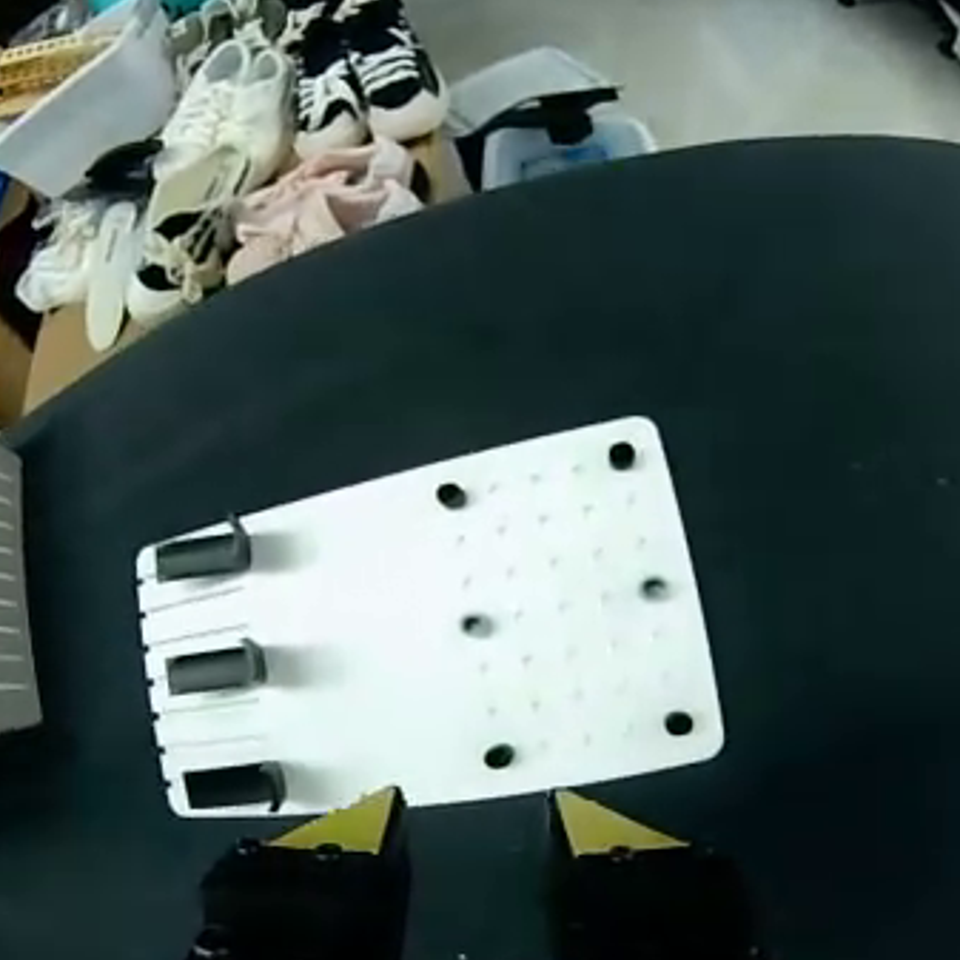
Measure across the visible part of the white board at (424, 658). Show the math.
Physical size ≈ 15.8 cm
Edge pixels: (389, 478), (453, 802)
Size in pixels = √((453 − 389)² + (802 − 478)²) = 330 px
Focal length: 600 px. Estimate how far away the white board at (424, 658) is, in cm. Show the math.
Distance = focal length × physical size ÷ size in pixels = 600 × 15.8 ÷ 330 = 28.7 cm
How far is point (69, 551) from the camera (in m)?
0.351
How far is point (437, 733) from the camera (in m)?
0.270
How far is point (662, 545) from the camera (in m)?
0.258
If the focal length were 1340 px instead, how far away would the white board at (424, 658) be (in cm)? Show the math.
Distance = focal length × physical size ÷ size in pixels = 1340 × 15.8 ÷ 330 = 64.2 cm
